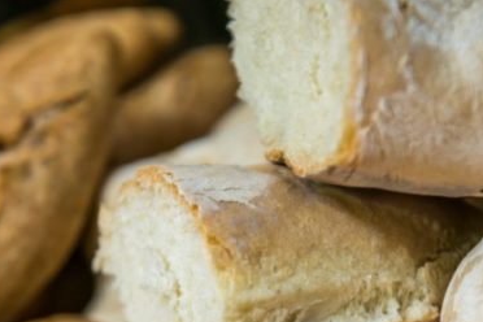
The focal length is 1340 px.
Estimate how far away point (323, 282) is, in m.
0.377
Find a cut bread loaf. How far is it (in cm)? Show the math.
Location: (277, 287)
Edges: (95, 264), (440, 292)
Size in pixels = √((440 - 95)² + (292 - 264)²) = 346 px
Physical size ≈ 9.9 cm
Depth = focal length · physical size / size in pixels = 1340 · 9.9 / 346 = 38.3 cm
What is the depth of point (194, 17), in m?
0.672
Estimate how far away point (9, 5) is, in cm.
72.1
